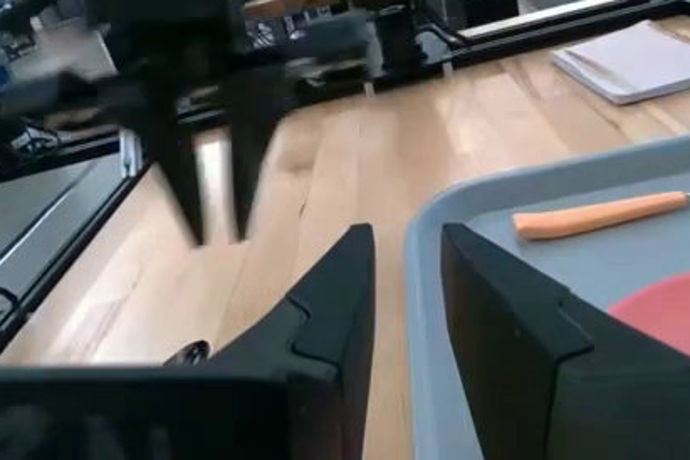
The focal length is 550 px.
| Euclidean distance to the fork seen at (558,224) from fingertips (centimetres) | 26.9 |
